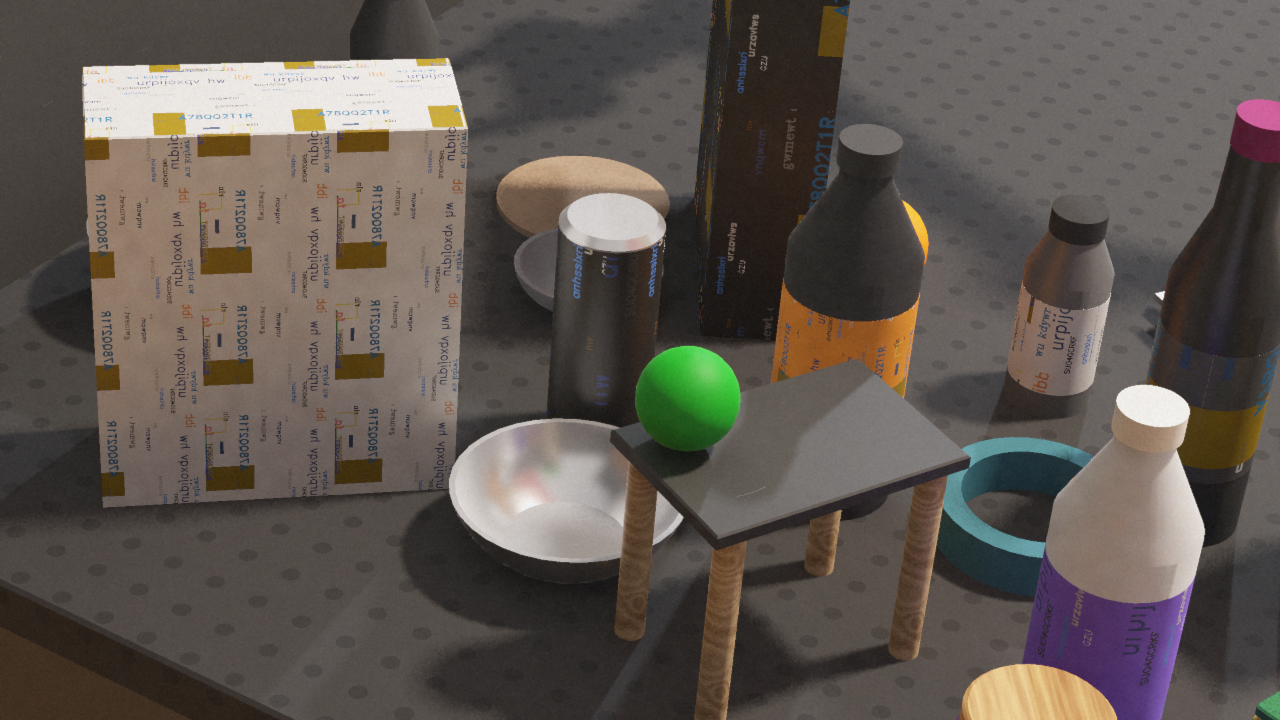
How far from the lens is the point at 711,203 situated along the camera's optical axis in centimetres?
143.5

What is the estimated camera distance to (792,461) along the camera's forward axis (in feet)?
3.856

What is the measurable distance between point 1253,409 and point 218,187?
20.07 inches

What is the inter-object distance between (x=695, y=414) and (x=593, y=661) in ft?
0.492

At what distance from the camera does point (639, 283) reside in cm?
130.0

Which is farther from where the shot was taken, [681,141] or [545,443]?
[681,141]

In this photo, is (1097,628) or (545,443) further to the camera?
(545,443)

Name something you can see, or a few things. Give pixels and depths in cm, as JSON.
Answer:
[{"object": "box", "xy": [275, 277], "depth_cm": 124.4}, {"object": "bottle", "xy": [1122, 560], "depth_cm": 109.7}]

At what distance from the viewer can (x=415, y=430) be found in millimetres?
1308

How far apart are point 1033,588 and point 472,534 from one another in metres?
0.275

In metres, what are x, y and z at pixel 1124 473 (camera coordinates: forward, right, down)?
(1.094, 0.200, 0.047)

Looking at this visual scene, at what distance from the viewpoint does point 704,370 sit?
1.151m

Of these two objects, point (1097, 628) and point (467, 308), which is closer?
point (1097, 628)

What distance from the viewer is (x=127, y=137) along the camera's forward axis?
1189mm

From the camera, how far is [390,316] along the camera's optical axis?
4.159ft

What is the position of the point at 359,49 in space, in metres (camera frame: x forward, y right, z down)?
(1.494, -0.158, -0.175)

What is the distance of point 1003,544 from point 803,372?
12.8cm

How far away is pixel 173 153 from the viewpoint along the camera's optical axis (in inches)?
47.14
